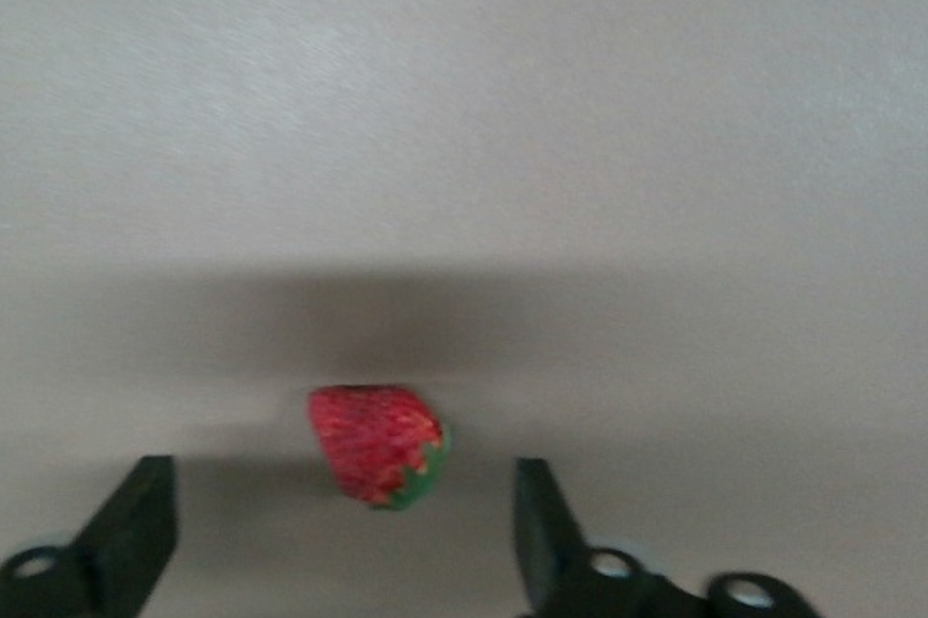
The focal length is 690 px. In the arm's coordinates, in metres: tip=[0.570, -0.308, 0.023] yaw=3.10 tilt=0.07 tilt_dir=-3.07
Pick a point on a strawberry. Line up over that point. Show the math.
Strawberry: pixel (384, 440)
Going straight down, the gripper lands at: (344, 460)
Offset right in the image ~ 0.010 m
Offset up in the image ~ 0.005 m
Image right, in the arm's axes = (cos(yaw), sin(yaw)) = (cos(3.10), sin(3.10)) = (-0.999, 0.042)
Image up, in the arm's axes = (-sin(yaw), cos(yaw)) = (-0.042, -0.999)
Move = offset right * image right + offset up * image up = 0.010 * (-0.999, 0.042) + 0.005 * (-0.042, -0.999) = (-0.010, -0.005) m
Goal = tip + move = (0.570, -0.308) + (-0.010, -0.005) = (0.560, -0.313) m
Distance to move = sqrt((-0.010)**2 + (-0.005)**2) = 0.011 m
Lined up already (within 0.02 m)? 0.011 < 0.02, so yes
